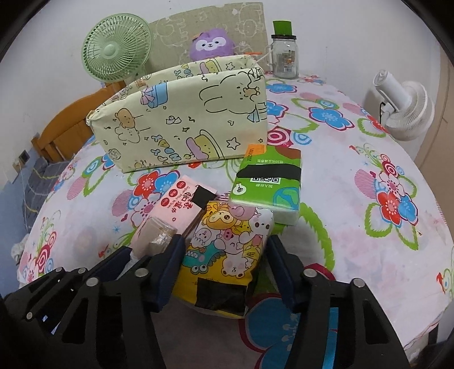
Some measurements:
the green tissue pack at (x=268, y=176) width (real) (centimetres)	5.1
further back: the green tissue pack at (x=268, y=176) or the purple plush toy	purple plush toy
